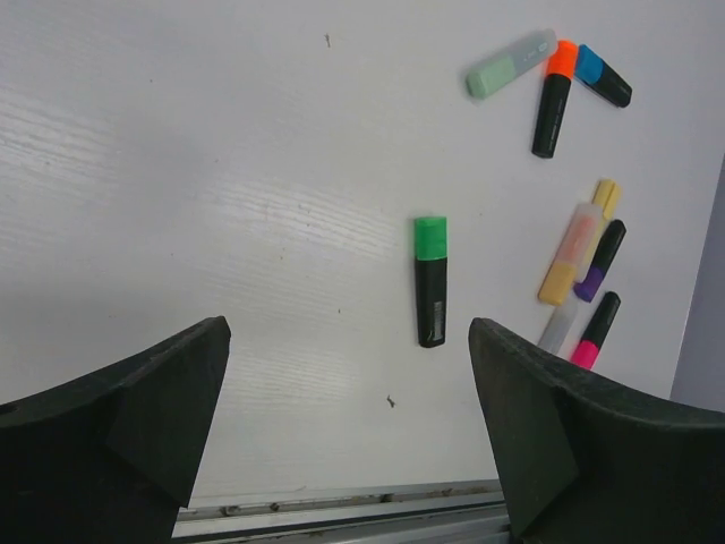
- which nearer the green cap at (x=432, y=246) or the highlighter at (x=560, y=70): The green cap
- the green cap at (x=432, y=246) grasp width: 24 mm
